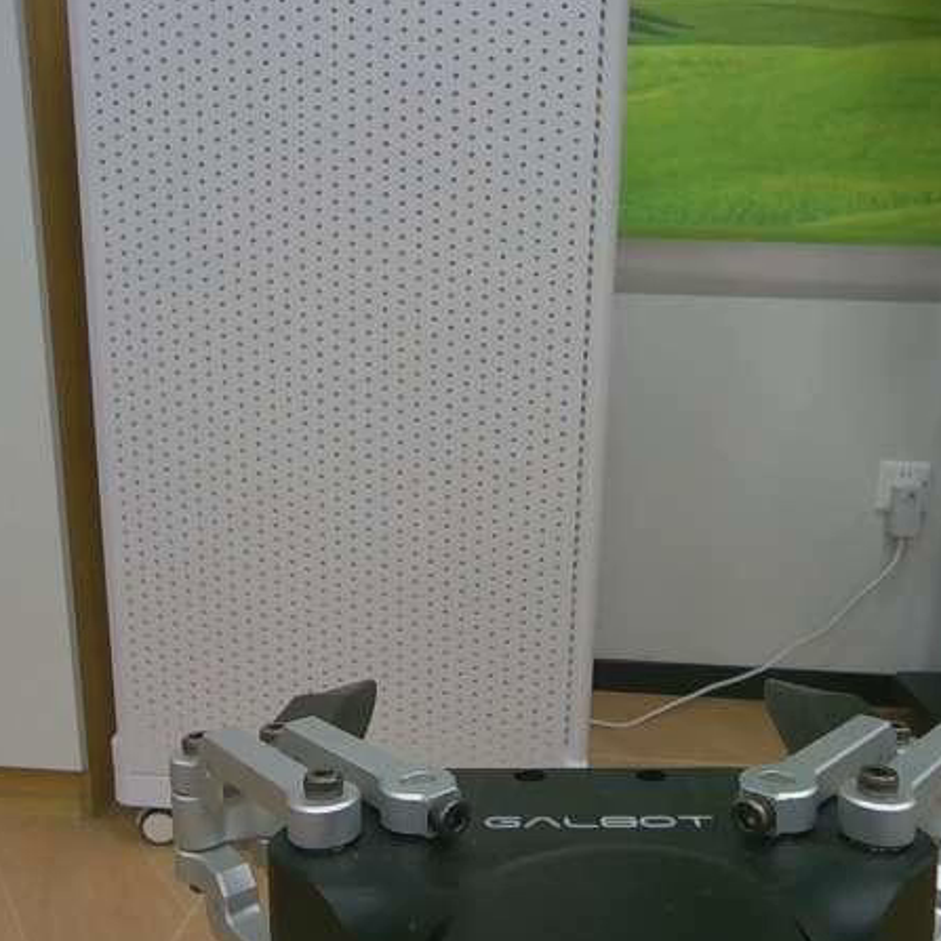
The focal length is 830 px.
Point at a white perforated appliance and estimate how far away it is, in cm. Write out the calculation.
Location: (348, 367)
Edges: (95, 392), (603, 392)
Size in pixels = 603 - 95 = 508 px
Real size ~ 53.9 cm
Distance = focal length * real size / size in pixels = 830 * 53.9 / 508 = 88.1 cm
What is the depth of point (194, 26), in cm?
79.6
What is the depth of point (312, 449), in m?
0.874
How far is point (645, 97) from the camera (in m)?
1.253
